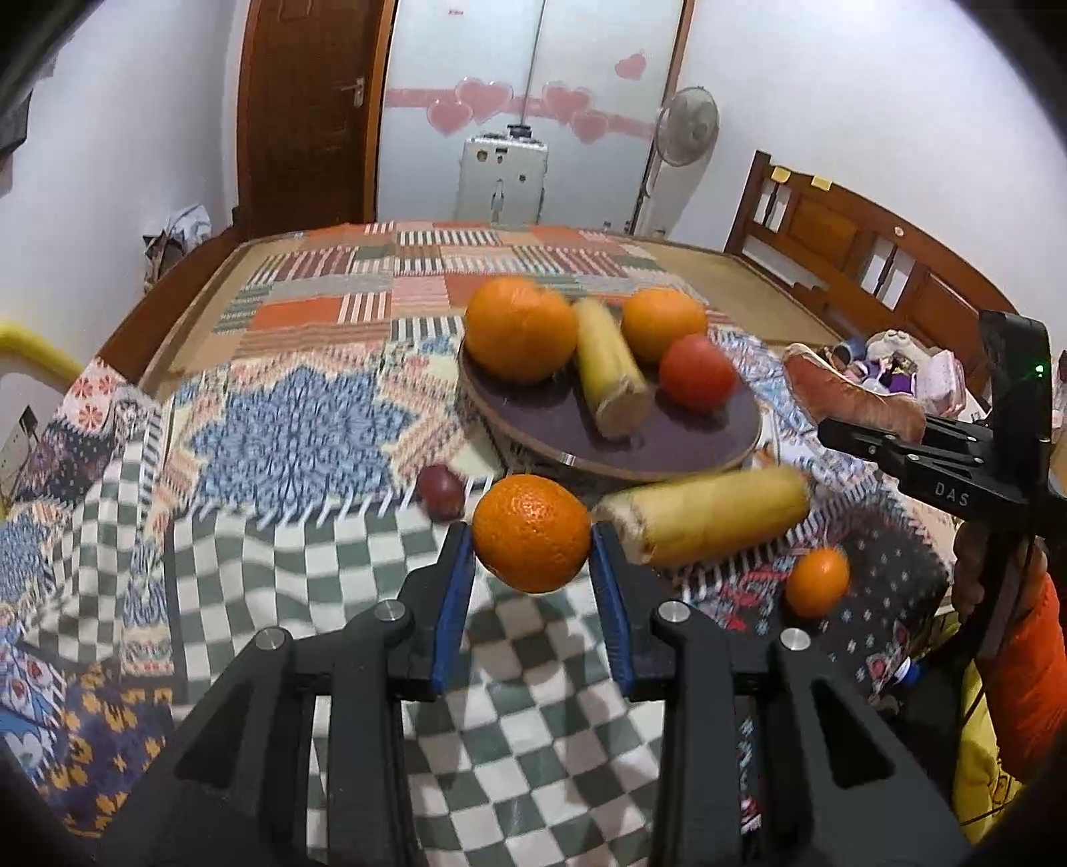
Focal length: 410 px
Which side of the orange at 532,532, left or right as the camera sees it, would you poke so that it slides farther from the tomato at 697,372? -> right
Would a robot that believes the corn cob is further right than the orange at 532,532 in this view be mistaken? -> no
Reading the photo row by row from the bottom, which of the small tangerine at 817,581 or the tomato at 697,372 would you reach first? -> the small tangerine
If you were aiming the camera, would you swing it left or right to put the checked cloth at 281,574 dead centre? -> left
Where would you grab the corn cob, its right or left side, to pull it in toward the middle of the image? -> left
